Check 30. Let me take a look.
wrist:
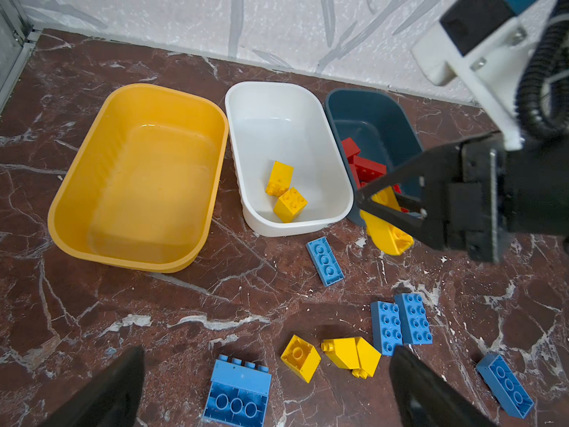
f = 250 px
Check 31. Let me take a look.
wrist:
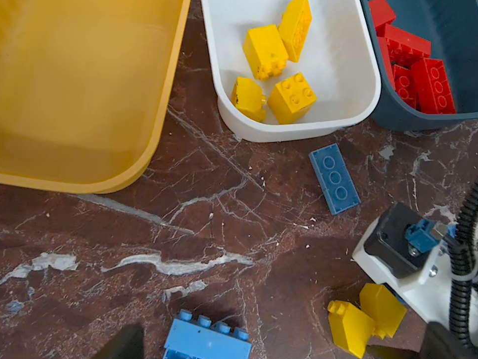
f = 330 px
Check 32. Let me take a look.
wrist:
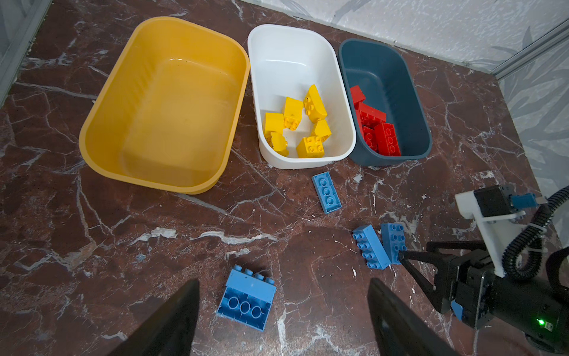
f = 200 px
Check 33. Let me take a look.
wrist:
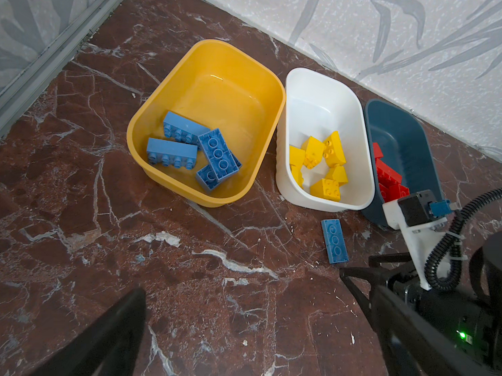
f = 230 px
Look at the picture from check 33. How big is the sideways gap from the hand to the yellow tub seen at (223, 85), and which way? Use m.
For the yellow tub seen at (223, 85): 0.060m left.
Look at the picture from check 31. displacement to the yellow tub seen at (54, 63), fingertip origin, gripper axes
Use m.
0.205m left, 0.019m up and 0.250m forward, relative to the hand.
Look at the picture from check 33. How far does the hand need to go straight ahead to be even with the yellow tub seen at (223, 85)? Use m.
That'd be 0.382m.
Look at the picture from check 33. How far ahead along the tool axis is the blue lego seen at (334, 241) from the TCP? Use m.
Approximately 0.225m.
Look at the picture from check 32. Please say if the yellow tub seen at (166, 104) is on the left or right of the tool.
Should be left.
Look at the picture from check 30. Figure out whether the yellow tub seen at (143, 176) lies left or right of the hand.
I'm going with left.
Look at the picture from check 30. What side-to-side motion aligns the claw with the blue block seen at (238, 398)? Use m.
Roughly 0.029m left for the blue block seen at (238, 398).
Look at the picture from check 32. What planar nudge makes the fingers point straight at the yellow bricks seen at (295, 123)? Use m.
Shift 0.026m right and 0.010m up.
